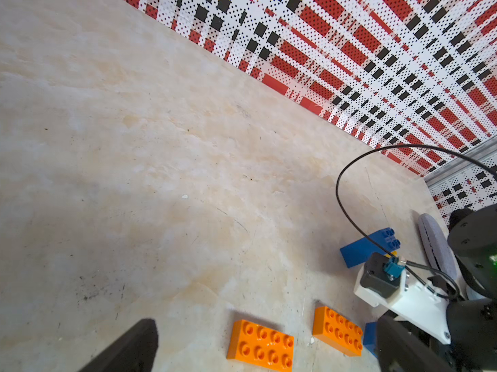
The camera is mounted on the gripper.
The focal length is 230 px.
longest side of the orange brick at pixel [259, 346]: 6.6 cm
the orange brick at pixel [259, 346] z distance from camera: 21.7 cm
